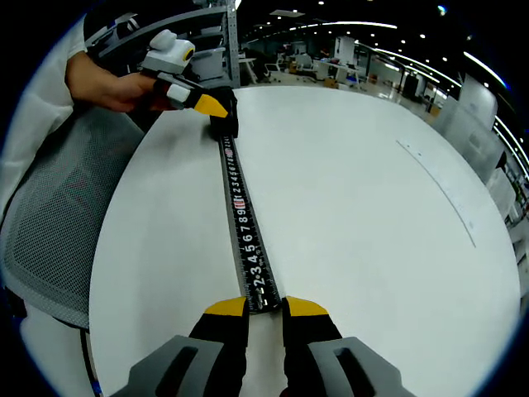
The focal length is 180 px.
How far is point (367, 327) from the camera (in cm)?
10.7
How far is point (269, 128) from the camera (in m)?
0.28
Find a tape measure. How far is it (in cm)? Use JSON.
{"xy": [256, 277], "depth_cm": 12.2}
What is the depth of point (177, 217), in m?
0.17
